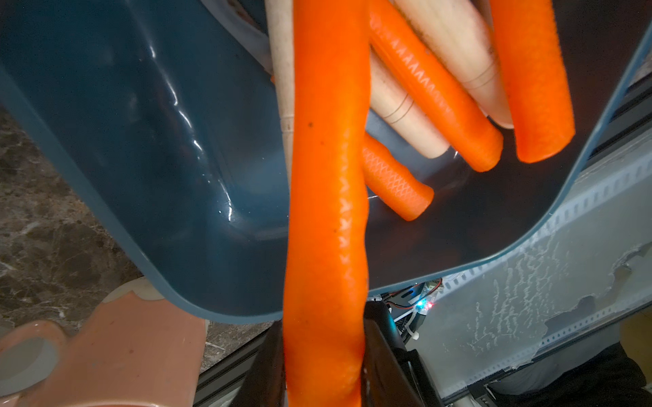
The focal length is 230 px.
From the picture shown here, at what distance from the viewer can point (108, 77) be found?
0.098m

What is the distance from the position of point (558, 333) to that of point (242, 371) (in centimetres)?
65.4

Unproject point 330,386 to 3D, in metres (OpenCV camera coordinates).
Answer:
(0.002, 0.049, 0.065)

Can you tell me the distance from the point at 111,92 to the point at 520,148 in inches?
7.81

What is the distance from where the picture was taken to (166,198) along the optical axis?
0.402ft

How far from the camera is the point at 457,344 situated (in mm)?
390

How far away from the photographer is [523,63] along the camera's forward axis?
103 millimetres

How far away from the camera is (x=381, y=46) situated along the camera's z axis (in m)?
0.105

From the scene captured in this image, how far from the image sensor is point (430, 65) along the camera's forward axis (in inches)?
4.38

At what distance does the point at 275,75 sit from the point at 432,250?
15.0cm

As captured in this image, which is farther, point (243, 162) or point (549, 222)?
point (549, 222)

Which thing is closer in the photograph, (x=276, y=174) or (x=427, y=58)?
(x=427, y=58)

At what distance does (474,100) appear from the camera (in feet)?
0.431

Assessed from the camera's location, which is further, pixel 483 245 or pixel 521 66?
pixel 483 245

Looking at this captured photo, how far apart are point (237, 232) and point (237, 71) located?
104mm

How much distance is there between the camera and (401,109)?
0.132 meters

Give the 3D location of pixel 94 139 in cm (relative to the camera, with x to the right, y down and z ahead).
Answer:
(-8.9, -2.3, 8.9)

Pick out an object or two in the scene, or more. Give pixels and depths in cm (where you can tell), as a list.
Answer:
- orange sickle [324,175]
- tray [141,140]: 11.1 cm
